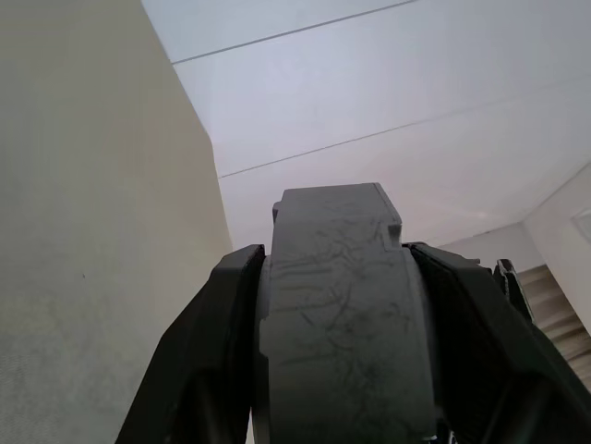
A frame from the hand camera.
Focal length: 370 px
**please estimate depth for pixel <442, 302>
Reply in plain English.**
Roughly 0.077 meters.

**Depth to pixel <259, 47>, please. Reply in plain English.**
Its depth is about 0.718 meters.

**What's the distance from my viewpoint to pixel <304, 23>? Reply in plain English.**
Its depth is about 0.716 meters.

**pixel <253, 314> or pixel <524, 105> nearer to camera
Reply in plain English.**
Pixel <253, 314>, I think.

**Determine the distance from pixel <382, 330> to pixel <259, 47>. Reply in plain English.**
My estimate is 0.752 meters.

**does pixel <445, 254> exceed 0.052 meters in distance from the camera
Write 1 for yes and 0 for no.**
1

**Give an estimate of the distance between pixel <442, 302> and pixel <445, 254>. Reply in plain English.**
Straight line: 0.014 meters.

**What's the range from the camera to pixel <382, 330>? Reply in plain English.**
0.068 meters from the camera.

